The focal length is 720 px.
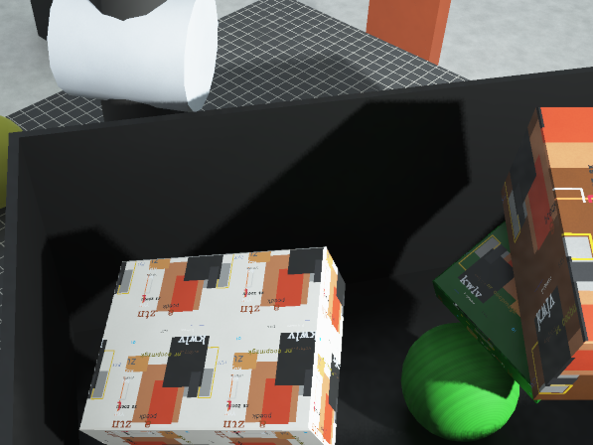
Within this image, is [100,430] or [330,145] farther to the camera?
[330,145]

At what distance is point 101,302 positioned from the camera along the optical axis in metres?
0.483

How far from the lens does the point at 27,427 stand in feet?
0.940

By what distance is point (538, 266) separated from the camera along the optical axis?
0.342m

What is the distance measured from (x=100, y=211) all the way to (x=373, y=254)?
0.652 ft

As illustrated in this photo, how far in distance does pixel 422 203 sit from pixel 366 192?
47mm

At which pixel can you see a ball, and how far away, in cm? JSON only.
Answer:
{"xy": [457, 385], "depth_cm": 40.4}

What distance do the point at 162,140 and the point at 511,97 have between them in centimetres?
21.9

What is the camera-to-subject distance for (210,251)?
0.477 meters

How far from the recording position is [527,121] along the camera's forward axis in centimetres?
47.0

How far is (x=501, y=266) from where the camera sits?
402mm

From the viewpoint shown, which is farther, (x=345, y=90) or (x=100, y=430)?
(x=345, y=90)

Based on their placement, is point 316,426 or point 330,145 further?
point 330,145

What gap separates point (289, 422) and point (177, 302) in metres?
0.082

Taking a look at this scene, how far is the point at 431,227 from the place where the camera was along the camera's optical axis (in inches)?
20.43

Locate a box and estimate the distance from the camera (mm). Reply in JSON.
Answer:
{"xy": [221, 356], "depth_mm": 311}

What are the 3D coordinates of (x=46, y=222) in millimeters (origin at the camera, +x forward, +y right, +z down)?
(425, -147, 0)

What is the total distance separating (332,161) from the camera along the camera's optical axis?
450 mm

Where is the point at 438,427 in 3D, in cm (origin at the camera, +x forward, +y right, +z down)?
(41.6, 8.3, 11.9)
